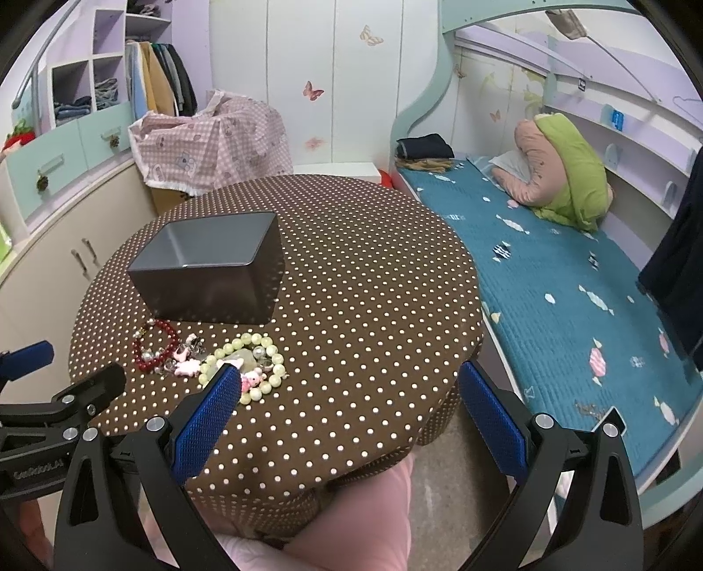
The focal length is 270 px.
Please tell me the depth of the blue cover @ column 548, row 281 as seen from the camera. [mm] 739
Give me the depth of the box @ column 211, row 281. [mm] 210
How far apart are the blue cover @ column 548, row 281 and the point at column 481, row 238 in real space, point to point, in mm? 305
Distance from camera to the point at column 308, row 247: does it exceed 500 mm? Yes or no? no
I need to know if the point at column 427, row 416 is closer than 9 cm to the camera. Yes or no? no
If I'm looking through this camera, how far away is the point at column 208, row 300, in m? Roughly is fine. 0.23
